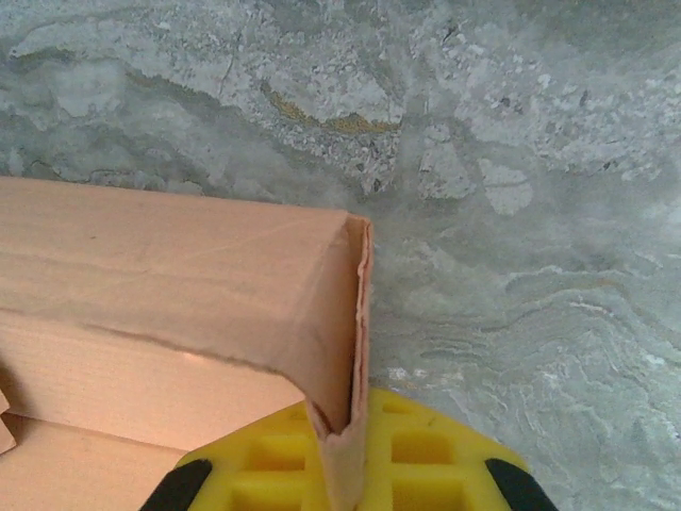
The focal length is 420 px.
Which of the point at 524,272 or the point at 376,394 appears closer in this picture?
the point at 376,394

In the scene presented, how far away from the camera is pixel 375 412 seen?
0.261ft

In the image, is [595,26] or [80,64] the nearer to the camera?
[595,26]

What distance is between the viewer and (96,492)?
14.2 cm

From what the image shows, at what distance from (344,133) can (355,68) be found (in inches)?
0.67

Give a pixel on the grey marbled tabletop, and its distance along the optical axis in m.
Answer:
[511, 160], 0.108 m

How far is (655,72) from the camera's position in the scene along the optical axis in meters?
0.10

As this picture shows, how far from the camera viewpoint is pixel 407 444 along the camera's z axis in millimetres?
72

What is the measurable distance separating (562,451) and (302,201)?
10.7 cm

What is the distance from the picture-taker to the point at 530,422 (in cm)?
12.3

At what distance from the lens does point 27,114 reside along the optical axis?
0.13m

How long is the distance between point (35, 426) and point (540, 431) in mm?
171

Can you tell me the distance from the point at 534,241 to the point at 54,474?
0.18 meters

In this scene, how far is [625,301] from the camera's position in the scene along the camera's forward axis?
0.11 metres

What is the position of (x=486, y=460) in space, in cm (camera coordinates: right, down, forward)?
(2.2, 3.1, 6.3)

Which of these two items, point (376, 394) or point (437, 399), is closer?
point (376, 394)

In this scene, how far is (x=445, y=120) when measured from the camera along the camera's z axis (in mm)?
109

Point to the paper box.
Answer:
(160, 277)

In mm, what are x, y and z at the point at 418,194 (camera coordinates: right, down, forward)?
(21, -17, 114)
